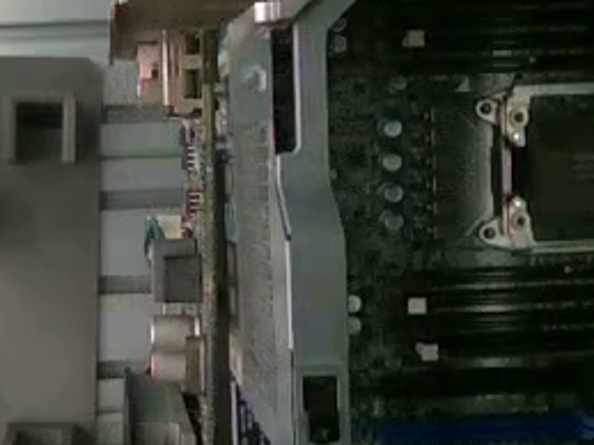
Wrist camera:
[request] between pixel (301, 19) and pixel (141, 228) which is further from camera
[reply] Pixel (141, 228).
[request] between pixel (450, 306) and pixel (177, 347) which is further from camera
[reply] Pixel (450, 306).
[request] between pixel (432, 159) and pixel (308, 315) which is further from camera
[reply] Pixel (432, 159).
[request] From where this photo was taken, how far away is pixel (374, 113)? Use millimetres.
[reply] 414 mm.
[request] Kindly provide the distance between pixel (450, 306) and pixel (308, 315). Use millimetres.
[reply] 176 mm.
